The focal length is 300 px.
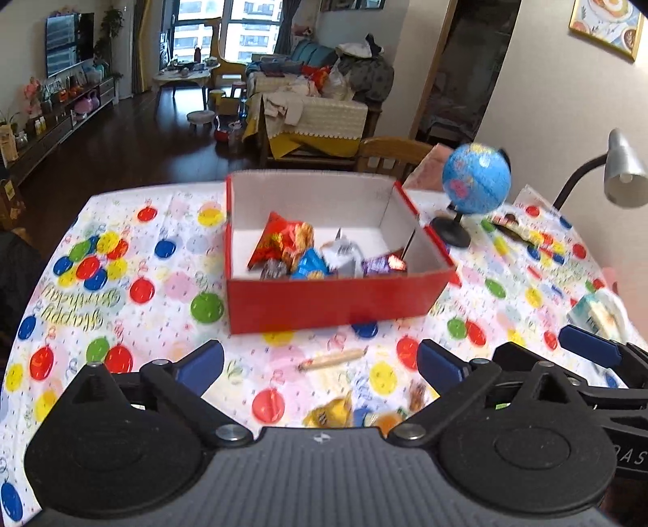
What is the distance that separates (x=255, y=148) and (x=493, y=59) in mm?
3080

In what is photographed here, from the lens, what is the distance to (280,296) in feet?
1.026

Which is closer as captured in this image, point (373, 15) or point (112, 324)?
point (112, 324)

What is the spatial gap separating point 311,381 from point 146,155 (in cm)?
251.4

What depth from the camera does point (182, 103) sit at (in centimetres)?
306.9

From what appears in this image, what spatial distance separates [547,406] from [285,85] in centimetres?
246.7

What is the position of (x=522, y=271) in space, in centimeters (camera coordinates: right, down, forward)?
(42.9, 0.4, 54.0)

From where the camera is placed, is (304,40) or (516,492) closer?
(516,492)

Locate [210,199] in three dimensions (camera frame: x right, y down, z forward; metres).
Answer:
(-0.211, -0.136, 0.546)

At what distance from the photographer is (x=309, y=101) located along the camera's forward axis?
175.0 centimetres

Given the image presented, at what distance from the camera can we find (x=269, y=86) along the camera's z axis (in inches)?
82.70

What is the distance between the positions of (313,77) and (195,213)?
6.982 feet

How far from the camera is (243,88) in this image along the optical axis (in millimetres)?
3354

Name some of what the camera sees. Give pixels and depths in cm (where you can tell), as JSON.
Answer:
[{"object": "blue globe", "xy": [476, 185], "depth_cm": 46.4}, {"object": "balloon-print cloth", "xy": [122, 284], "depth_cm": 37.1}, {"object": "blue packet", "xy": [310, 264], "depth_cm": 39.6}, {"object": "pale packet", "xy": [600, 312]}, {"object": "grey desk lamp", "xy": [620, 172]}, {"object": "red chip bag", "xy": [282, 243], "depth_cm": 40.8}]

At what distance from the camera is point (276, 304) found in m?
0.322

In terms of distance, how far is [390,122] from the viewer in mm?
2057

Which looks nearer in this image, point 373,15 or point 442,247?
point 442,247

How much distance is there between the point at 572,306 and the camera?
516 millimetres
